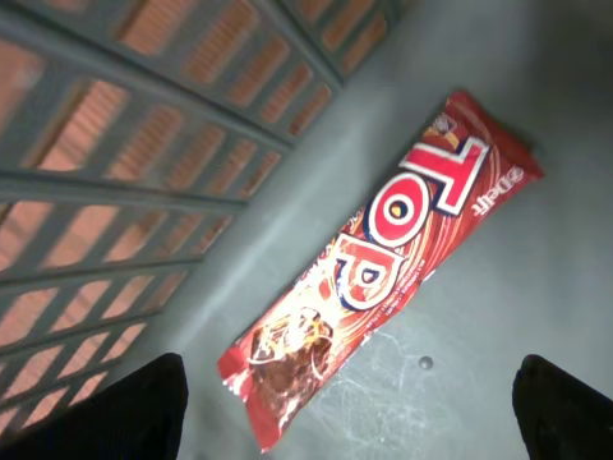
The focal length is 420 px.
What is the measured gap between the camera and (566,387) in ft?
0.230

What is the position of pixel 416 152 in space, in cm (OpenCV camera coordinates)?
(4.7, -3.3, 17.4)

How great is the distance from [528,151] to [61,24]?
170 millimetres

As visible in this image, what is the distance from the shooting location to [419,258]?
0.176 meters

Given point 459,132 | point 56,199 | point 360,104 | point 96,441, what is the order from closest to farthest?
point 96,441 < point 56,199 < point 459,132 < point 360,104

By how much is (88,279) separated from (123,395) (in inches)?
3.39

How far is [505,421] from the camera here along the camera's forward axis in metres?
0.185

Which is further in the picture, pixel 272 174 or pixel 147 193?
pixel 272 174

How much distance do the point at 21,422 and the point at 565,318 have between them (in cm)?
24.5

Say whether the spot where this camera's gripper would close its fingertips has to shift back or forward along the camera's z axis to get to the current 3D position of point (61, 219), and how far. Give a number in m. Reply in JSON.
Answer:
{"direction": "forward", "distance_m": 0.024}

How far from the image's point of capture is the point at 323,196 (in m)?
0.204

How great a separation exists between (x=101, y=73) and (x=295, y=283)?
4.80 inches

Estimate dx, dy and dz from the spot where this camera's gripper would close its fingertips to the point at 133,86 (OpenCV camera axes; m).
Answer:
(-0.049, -0.068, 0.008)

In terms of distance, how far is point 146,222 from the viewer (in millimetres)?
150

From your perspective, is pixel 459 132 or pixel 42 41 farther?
pixel 459 132

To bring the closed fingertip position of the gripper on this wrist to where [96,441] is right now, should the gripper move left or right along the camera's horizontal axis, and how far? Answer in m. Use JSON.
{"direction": "left", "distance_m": 0.041}

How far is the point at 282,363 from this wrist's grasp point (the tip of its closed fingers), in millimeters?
104

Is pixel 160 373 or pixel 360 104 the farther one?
pixel 360 104

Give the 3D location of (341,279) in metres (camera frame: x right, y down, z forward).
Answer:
(0.016, 0.022, 0.185)

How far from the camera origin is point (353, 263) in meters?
0.182

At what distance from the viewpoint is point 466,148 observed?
16.7 cm

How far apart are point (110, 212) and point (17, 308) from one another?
0.040 m

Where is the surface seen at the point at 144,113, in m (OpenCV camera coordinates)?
(-0.042, -0.030, 0.112)

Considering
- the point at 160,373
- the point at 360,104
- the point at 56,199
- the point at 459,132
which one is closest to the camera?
the point at 160,373

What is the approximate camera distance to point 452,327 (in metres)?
0.190

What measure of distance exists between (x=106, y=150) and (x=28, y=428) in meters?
0.165

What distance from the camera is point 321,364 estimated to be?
0.614ft
